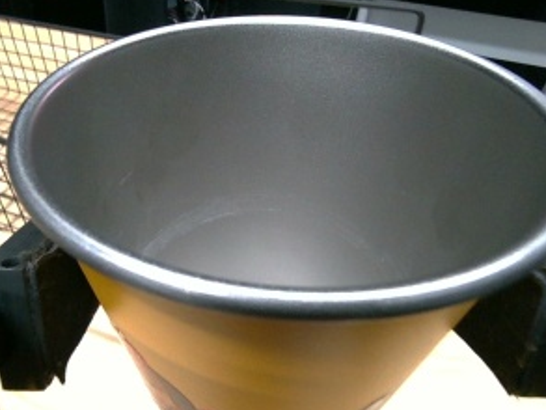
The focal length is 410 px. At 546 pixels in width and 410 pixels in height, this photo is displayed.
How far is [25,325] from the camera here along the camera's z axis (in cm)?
6.1

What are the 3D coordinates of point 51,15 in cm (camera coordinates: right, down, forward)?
(-81.3, -69.7, 138.9)

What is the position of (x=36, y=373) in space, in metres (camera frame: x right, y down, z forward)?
(-0.040, 0.028, 0.064)

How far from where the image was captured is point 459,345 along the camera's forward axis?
0.702ft

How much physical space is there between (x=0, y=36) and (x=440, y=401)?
568mm

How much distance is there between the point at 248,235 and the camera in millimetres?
111

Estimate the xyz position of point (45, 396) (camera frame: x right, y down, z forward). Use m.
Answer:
(-0.100, 0.085, 0.170)

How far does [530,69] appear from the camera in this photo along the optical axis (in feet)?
5.872

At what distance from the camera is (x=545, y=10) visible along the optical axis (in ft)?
5.288

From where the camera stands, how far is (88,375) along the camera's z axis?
179mm

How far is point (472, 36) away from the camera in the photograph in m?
1.617

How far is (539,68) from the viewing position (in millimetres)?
1765

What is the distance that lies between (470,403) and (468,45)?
1.744 meters

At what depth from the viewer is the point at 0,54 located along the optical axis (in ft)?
1.338

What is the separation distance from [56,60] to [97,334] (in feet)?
1.109

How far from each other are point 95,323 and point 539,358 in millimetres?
186
